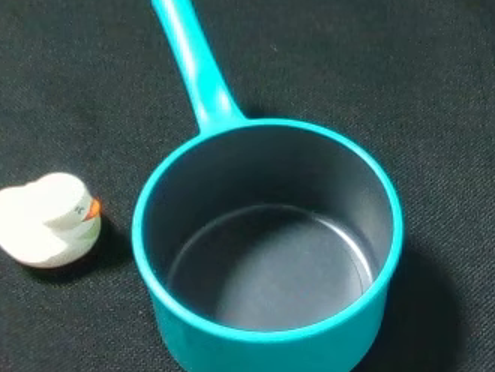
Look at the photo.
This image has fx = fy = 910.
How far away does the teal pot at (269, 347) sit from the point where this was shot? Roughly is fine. approximately 0.34 m
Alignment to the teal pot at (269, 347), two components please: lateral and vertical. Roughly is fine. 0.01 m left and 0.15 m down
